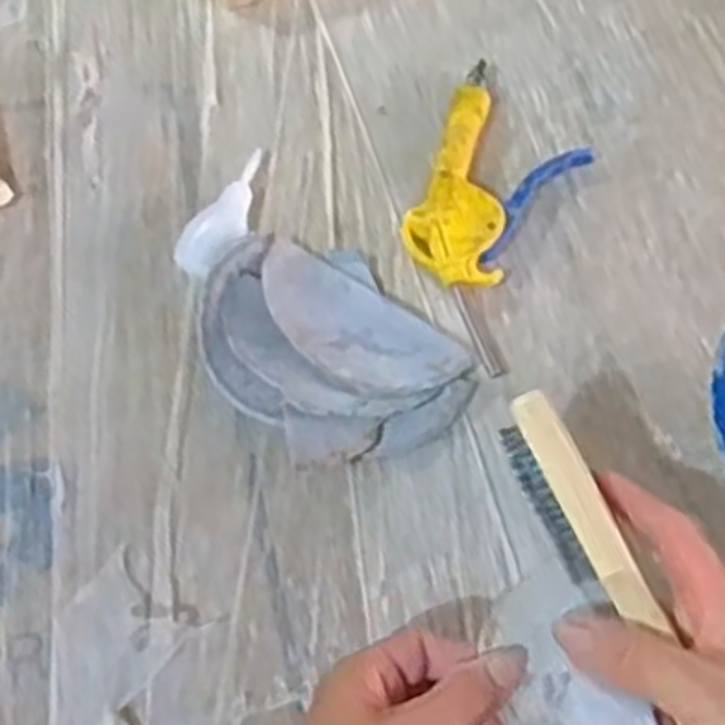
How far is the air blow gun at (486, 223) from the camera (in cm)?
62.6
